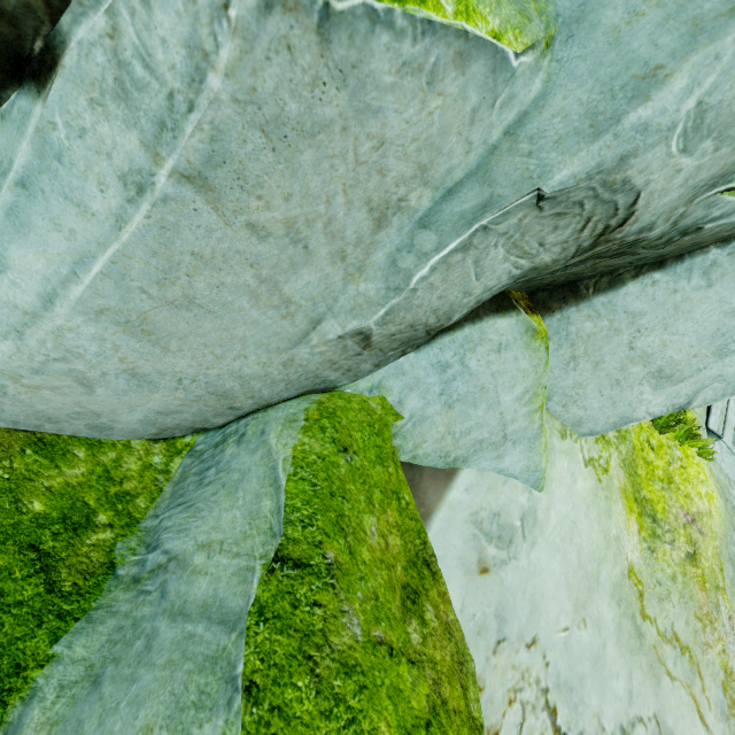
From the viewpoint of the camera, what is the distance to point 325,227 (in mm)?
1151

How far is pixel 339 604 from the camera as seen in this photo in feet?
3.74

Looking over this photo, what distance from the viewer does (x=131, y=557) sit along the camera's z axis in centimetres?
147

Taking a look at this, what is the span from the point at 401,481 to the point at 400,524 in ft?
0.71

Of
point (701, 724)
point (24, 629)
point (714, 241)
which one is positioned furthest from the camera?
point (701, 724)

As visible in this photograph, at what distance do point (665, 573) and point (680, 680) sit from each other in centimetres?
64

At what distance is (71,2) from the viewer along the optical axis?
0.79m

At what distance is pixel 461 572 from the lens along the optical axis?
6.12ft

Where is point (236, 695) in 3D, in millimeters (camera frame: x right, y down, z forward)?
(-311, 775, 868)

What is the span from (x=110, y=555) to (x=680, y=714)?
137 inches

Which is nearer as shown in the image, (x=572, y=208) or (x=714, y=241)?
(x=572, y=208)

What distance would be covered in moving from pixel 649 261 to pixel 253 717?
2490 millimetres

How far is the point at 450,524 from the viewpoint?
194 centimetres

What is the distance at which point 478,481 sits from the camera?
2066 mm

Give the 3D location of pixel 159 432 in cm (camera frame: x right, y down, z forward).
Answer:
(-103, 32, 181)

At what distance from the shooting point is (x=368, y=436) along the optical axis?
1765mm

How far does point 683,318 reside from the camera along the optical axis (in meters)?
2.14

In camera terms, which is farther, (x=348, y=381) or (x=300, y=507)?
(x=348, y=381)

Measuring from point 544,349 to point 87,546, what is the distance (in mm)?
2247

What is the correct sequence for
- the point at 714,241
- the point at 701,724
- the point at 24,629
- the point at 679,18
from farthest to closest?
the point at 701,724, the point at 714,241, the point at 24,629, the point at 679,18

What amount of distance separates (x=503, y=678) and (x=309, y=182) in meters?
2.32

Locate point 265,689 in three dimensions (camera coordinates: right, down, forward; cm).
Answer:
(-25, 79, 90)

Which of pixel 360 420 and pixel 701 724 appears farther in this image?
pixel 701 724
